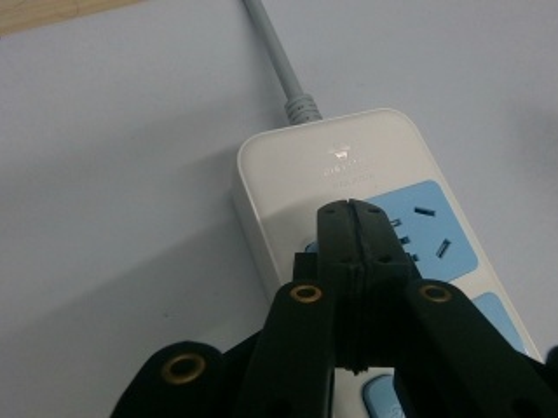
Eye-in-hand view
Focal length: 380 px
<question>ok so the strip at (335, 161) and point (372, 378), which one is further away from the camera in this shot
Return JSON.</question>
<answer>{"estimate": "strip at (335, 161)"}</answer>
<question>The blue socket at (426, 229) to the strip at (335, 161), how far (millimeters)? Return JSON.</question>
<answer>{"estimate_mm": 37}</answer>
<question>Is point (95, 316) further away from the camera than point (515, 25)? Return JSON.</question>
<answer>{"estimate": false}</answer>
